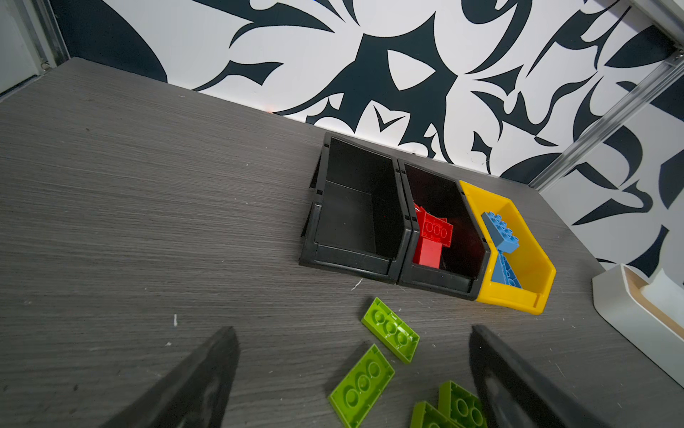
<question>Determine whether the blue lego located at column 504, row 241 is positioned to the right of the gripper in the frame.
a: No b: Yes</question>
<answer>b: Yes</answer>
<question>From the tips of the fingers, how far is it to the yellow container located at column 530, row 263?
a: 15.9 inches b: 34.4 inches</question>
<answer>a: 15.9 inches</answer>
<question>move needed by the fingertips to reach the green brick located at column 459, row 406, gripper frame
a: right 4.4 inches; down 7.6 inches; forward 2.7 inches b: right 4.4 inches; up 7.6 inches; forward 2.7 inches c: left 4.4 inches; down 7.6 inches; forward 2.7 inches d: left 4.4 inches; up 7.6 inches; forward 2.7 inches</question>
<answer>a: right 4.4 inches; down 7.6 inches; forward 2.7 inches</answer>
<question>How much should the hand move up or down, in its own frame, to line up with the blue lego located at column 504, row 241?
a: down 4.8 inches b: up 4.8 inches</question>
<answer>a: down 4.8 inches</answer>
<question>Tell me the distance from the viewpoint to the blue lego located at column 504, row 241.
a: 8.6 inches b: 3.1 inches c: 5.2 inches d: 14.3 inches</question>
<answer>d: 14.3 inches</answer>
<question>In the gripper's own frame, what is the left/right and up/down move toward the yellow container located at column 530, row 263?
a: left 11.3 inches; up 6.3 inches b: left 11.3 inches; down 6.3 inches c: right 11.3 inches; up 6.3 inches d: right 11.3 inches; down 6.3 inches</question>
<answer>d: right 11.3 inches; down 6.3 inches</answer>
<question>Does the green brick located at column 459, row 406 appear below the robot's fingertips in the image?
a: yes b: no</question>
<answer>a: yes</answer>
